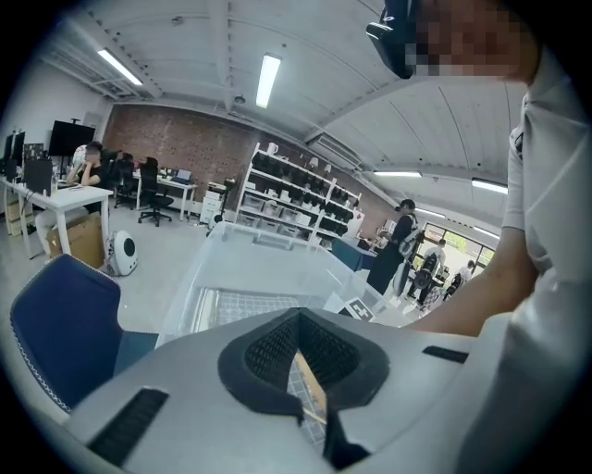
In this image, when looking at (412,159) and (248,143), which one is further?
(248,143)

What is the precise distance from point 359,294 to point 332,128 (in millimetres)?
3259

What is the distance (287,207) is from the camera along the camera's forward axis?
3.287 meters

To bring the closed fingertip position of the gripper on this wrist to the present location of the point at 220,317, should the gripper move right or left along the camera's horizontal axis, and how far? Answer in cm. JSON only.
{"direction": "left", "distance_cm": 26.9}

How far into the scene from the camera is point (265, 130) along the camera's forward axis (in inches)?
114.35

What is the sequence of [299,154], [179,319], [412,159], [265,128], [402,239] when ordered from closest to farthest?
[179,319], [402,239], [412,159], [265,128], [299,154]

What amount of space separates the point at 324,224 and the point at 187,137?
4.089 meters

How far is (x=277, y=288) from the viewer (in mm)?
611

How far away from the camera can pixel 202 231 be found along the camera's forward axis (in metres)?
2.442

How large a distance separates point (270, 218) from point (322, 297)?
291.2cm

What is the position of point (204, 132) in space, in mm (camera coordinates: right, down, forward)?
(-2108, -2468, 2490)

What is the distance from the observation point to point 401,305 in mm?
2454

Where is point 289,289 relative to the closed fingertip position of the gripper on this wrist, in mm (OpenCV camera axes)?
(-34, 189, 522)

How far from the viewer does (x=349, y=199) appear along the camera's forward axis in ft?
12.237

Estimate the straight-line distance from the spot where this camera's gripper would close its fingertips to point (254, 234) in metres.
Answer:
0.428

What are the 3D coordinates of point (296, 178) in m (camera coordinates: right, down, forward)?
(0.040, -1.354, 3.031)

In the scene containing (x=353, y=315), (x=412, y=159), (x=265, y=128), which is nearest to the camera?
(x=353, y=315)

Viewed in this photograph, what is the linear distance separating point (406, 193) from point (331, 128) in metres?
3.333

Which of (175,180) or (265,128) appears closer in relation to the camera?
(175,180)

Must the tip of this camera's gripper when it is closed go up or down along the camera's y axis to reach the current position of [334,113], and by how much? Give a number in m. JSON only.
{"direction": "up", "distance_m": 2.271}

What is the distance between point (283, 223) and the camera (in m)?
3.402

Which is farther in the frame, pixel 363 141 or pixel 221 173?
pixel 221 173

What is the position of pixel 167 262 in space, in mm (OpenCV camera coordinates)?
(-1575, 308, 1374)

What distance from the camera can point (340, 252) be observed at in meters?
2.088

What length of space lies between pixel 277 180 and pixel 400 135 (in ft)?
8.330

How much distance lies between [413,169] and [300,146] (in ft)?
9.070

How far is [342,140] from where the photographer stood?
2754mm
